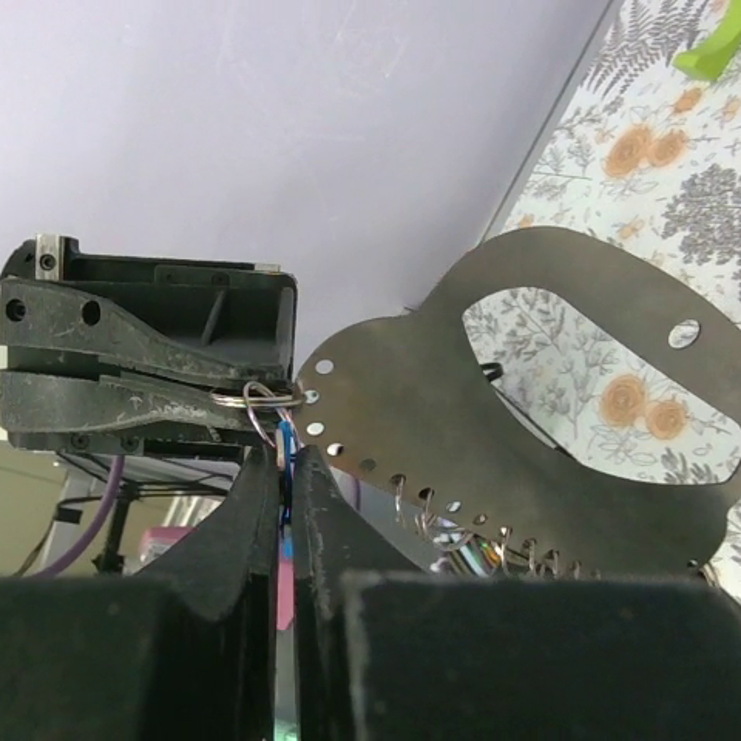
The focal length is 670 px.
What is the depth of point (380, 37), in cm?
68.3
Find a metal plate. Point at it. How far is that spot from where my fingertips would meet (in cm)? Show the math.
Where the fingertips would meet: pixel (288, 460), depth ≈ 14.9 cm
Metal plate: pixel (414, 420), depth ≈ 17.2 cm
Ahead = object depth - fingertip depth = 17.2 - 14.9 = 2.3 cm
Right of the fingertips ≈ 3.2 cm
Down from the fingertips ≈ -0.7 cm
Distance = √(ahead² + right² + down²) = √(2.3² + 3.2² + (-0.7)²) = 4.0 cm
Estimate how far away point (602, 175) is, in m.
0.567
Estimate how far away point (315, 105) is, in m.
0.698
